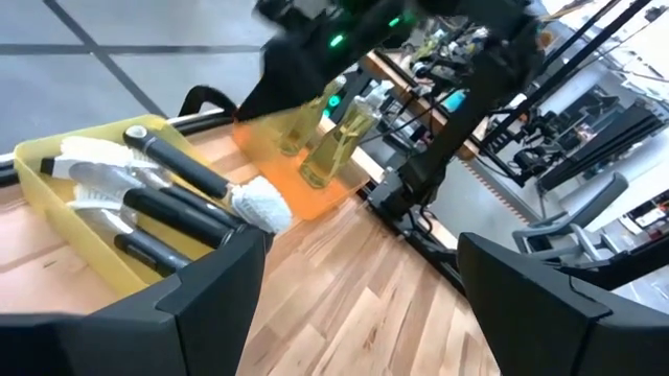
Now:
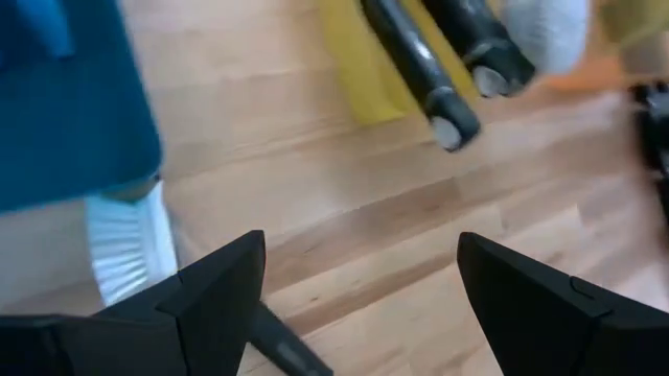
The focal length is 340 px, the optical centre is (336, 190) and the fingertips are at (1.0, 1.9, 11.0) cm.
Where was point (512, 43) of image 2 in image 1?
[248, 224]
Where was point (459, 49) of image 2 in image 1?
[213, 244]
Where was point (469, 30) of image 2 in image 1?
[212, 232]
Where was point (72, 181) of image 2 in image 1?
out of view
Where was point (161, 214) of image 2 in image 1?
out of view
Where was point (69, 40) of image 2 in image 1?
out of view
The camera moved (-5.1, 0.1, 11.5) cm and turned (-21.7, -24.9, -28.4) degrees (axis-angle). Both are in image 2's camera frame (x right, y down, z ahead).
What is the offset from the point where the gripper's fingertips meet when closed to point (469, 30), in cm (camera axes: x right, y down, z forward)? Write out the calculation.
Same point in image 1: (212, 232)
Lens distortion: small
Corrected for the turn = (212, 232) rotated by (21.7, 24.9, 28.4) degrees = (386, 78)
Parallax in x = 386 - 469 = -83 px
Pixels from centre = 386 - 336 = 50 px
Depth = (focal length * move right - pixels from centre * move ahead) / parallax = (340 * (-5.1) - 50 * 11.5) / (-83) = (-1734 - 575) / (-83) = -2309 / (-83) = 27.8 cm
Right of the camera ~ 11.0 cm
Down from the camera ~ -13.2 cm
Offset = (right, down, depth) - fingertips = (11.0, -13.2, 27.8) - (1.0, 1.9, 11.0) = (10.0, -15.1, 16.8) cm
If I closed now, would that point be between the fingertips? no
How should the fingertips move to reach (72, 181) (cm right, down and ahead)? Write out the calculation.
Same point in image 1: out of view, so can't triangulate
Depth by eye ~ 22.5 cm
Right of the camera ~ -17.7 cm
Down from the camera ~ -0.7 cm
Offset = (right, down, depth) - fingertips = (-17.7, -0.7, 22.5) - (1.0, 1.9, 11.0) = (-18.7, -2.6, 11.5) cm
If I closed now, would that point be between the fingertips? no
